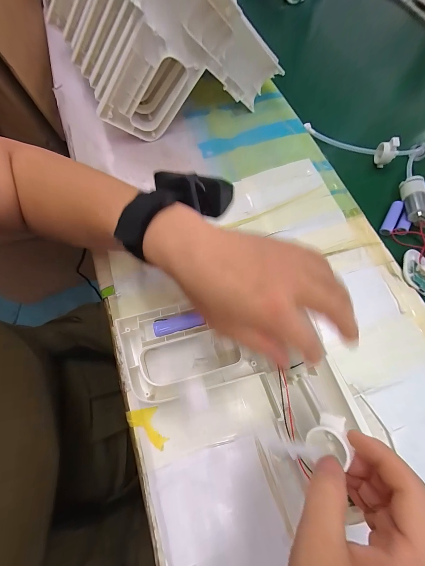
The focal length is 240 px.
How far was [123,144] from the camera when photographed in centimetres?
35.3

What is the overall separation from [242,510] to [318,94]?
1.288 metres

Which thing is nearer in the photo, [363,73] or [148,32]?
[148,32]

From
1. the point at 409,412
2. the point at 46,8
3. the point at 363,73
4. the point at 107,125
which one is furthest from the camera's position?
the point at 363,73

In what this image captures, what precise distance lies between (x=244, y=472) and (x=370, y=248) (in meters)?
0.285

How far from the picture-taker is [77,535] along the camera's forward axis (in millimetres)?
251

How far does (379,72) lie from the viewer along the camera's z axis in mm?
845

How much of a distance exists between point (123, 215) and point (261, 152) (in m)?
0.264

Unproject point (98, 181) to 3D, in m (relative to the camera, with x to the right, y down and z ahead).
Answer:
(-0.099, -0.088, 0.205)

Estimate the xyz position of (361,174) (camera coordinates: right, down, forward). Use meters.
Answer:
(0.240, -0.175, 0.379)

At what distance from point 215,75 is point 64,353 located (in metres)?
0.418

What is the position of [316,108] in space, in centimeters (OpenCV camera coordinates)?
(44.3, -74.5, 100.7)

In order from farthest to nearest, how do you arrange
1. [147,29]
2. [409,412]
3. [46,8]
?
[46,8], [147,29], [409,412]

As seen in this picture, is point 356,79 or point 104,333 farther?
point 356,79

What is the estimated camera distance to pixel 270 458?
220 millimetres

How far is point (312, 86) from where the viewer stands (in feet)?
3.089

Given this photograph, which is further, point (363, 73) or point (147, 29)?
point (363, 73)

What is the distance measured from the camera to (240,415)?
0.232m

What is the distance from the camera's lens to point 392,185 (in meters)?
0.370

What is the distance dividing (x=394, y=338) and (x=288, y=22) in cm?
109.5

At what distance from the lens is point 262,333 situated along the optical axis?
0.156 m

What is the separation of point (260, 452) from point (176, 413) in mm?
86

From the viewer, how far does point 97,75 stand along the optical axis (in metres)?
0.316
